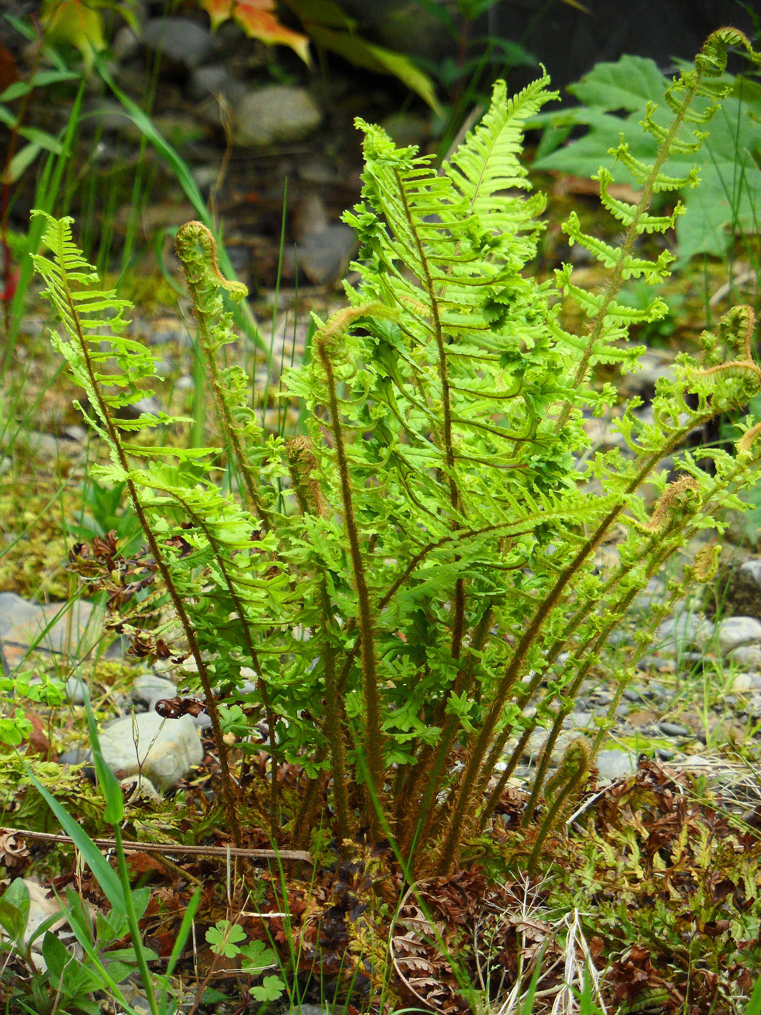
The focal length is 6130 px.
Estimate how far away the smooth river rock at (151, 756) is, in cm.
350.0
